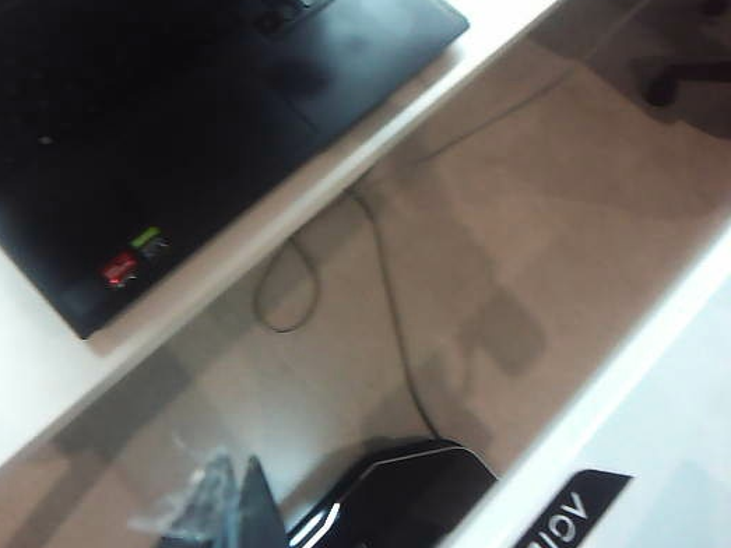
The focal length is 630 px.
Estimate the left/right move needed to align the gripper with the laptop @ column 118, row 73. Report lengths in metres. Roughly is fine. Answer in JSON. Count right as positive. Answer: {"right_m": -0.11}
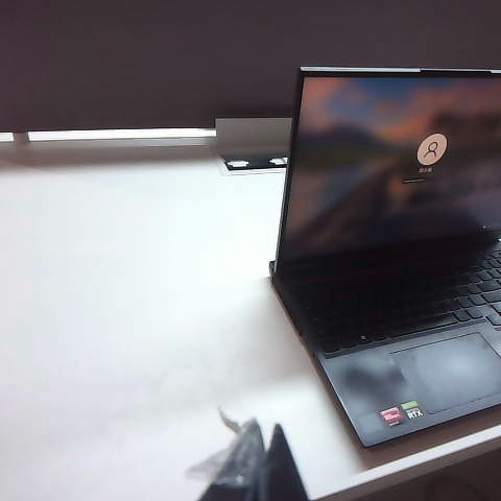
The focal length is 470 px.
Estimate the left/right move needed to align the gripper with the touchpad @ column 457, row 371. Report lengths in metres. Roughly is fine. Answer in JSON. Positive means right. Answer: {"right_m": 0.16}
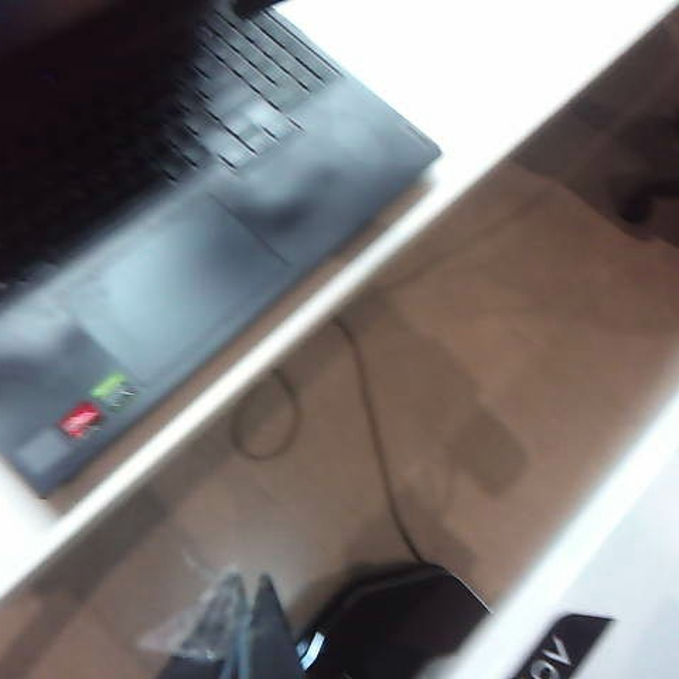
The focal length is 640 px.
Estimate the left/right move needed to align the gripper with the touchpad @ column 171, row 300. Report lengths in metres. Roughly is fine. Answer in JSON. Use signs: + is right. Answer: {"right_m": -0.08}
